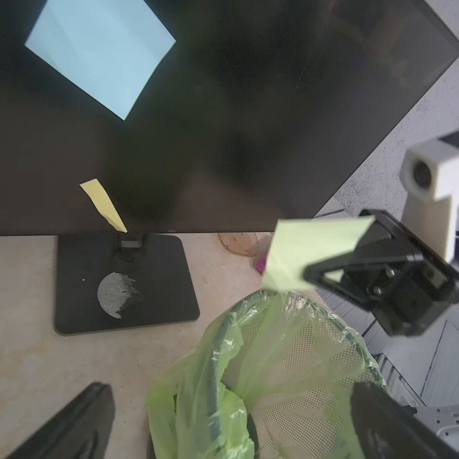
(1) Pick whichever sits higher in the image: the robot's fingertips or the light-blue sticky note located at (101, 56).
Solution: the light-blue sticky note located at (101, 56)
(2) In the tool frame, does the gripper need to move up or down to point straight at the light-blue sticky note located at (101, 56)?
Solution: up
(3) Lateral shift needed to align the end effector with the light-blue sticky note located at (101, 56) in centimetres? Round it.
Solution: 9 centimetres to the left
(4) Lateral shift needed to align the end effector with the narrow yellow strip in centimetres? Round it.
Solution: 14 centimetres to the left
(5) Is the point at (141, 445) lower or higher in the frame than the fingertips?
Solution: lower
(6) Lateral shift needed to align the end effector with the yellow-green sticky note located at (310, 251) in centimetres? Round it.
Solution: 7 centimetres to the right
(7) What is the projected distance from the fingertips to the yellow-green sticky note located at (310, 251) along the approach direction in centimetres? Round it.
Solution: ~12 centimetres
